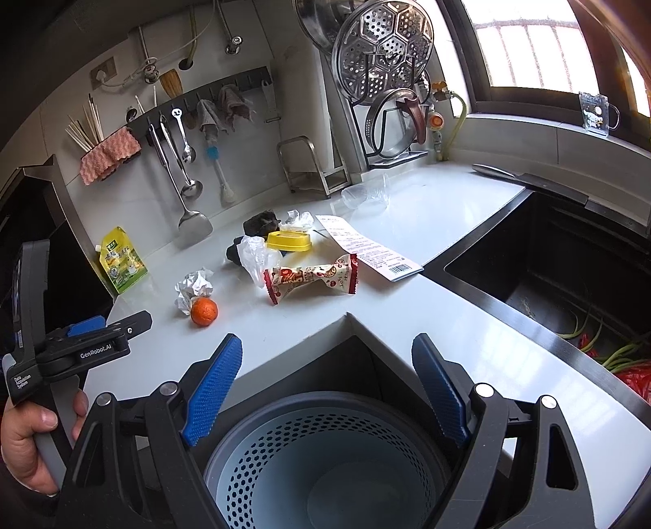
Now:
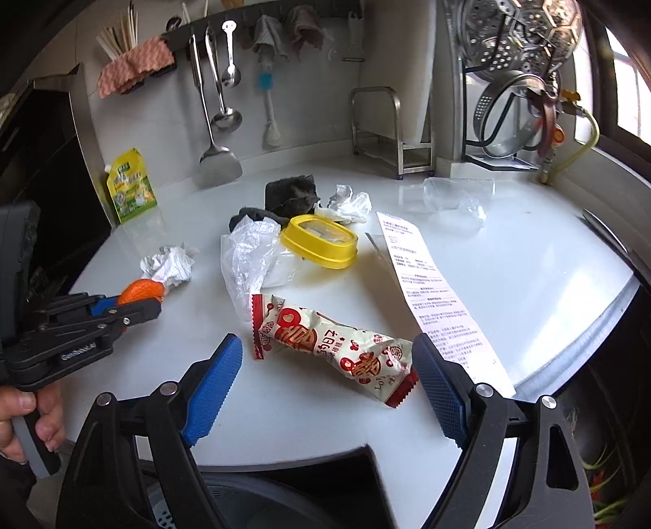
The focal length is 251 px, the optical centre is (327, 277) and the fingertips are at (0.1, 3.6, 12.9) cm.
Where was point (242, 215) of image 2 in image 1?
[238, 241]
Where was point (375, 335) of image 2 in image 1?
[331, 264]
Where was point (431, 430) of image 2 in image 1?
[377, 295]
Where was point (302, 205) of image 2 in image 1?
[271, 226]
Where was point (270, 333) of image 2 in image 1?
[278, 282]
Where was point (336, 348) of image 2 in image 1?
[313, 270]
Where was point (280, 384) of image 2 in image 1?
[291, 309]
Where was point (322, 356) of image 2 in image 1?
[307, 276]
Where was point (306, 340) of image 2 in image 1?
[298, 274]
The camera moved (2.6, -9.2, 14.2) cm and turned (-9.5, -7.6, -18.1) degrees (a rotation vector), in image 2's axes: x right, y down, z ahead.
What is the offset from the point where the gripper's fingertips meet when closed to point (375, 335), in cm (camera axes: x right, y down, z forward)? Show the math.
Same point in image 1: (331, 264)
Lens distortion: small
Without the rotation = (331, 264) rotated by (9.5, 7.6, 18.1) degrees = (375, 229)
Disparity in y = 229 - 335 = -106 px
Pixels from centre = 229 - 277 = -48 px
Depth = (focal length * move down - pixels from centre * move ahead) / disparity = (251 * (-9.2) - (-48) * 14.2) / (-106) = (-2309.2 - (-681.6)) / (-106) = -1627.6 / (-106) = 15.4 cm
Right of the camera ~ 3.1 cm
Down from the camera ~ 3.7 cm
From the fingertips = (right, down, depth) - fingertips = (3.1, 3.7, 15.4) - (0.1, 3.6, 12.9) = (3.0, 0.1, 2.5) cm
Between the fingers? no
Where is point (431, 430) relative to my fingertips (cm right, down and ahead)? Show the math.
Same point in image 1: (377, 295)
Lens distortion: too large to triangulate
Estimated depth ~ 11.9 cm
Right of the camera ~ 6.2 cm
Down from the camera ~ 9.1 cm
From the fingertips = (right, down, depth) - fingertips = (6.2, 9.1, 11.9) - (0.1, 3.6, 12.9) = (6.1, 5.5, -1.0) cm
Between the fingers? no
